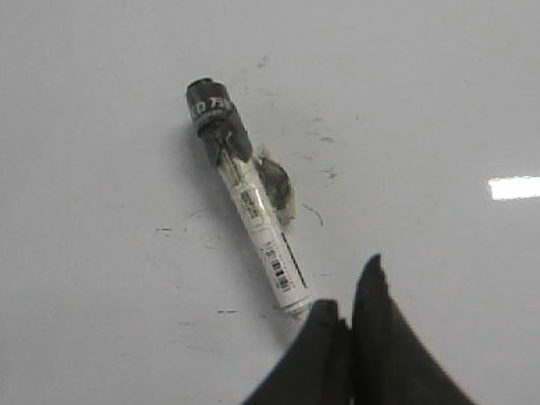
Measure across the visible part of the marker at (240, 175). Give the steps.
Real size ≈ 11.6 cm
Edge pixels: (198, 80), (301, 311)
Size in pixels = √((301 − 198)² + (311 − 80)²) = 253 px
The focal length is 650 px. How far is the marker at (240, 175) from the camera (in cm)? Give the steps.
Distance = focal length × real size ÷ size in pixels = 650 × 11.6 ÷ 253 = 29.8 cm
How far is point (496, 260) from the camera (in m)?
0.318
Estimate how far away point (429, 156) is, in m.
0.324
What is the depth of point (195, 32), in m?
0.331
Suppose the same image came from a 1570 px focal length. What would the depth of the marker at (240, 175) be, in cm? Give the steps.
Distance = focal length × real size ÷ size in pixels = 1570 × 11.6 ÷ 253 = 72.0 cm
